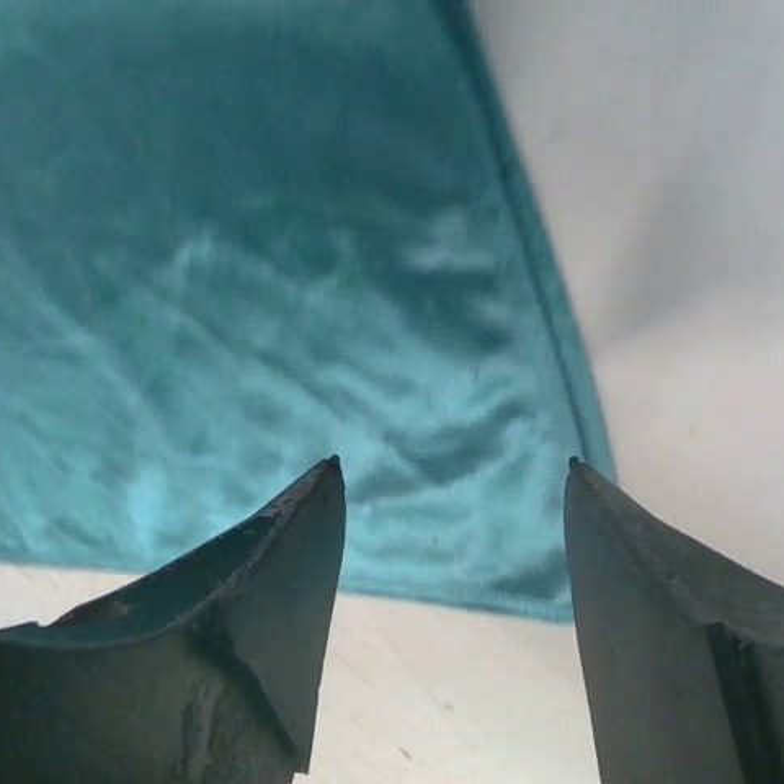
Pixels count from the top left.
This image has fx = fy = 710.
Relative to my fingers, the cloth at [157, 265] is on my left.
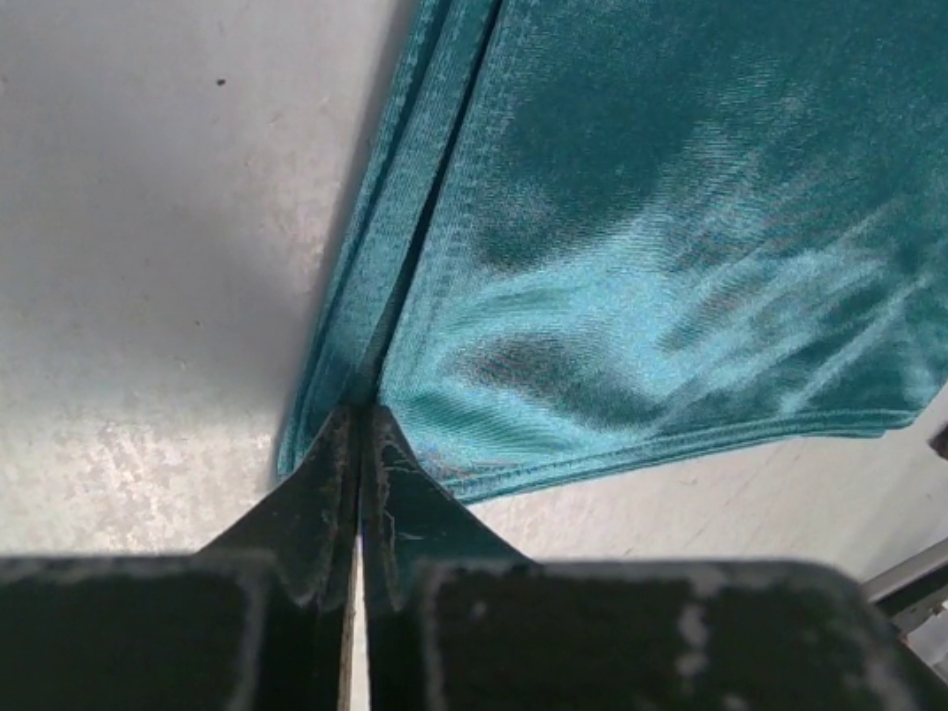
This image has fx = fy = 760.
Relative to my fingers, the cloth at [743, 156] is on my right.
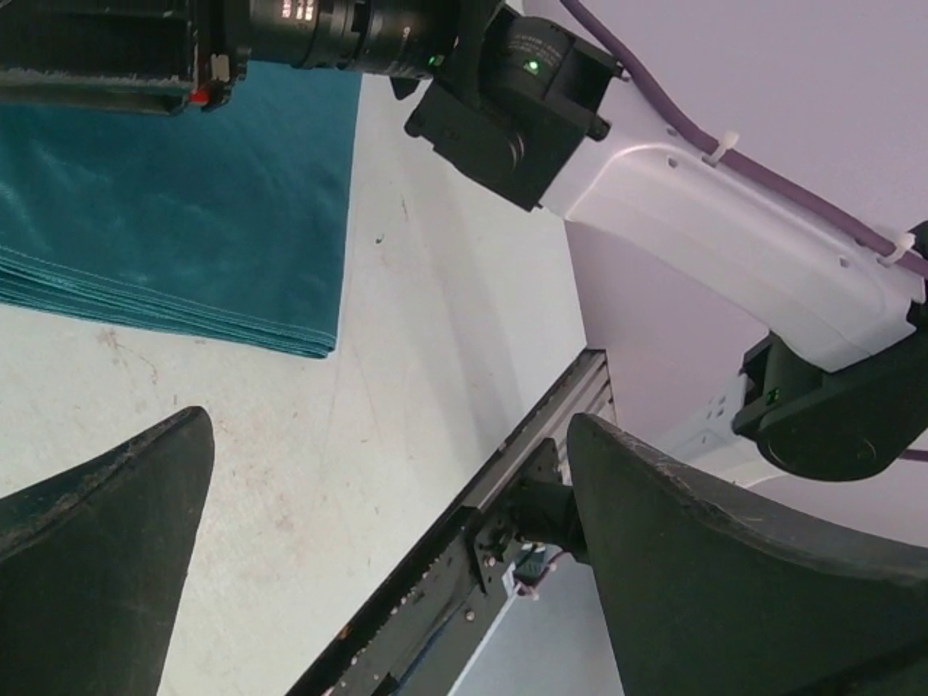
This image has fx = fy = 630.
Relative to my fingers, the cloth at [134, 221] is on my left.
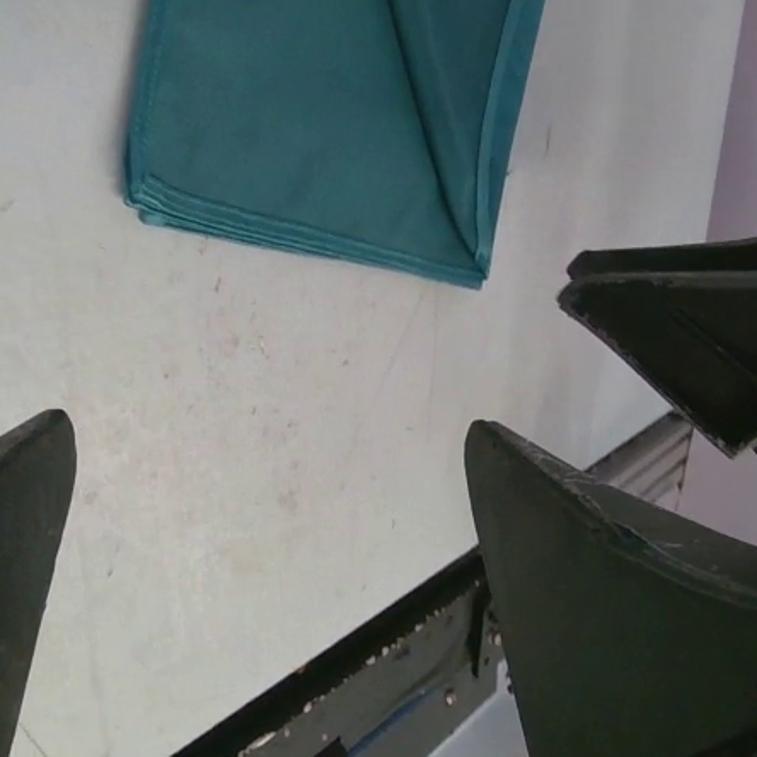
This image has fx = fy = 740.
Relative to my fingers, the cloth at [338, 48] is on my right.
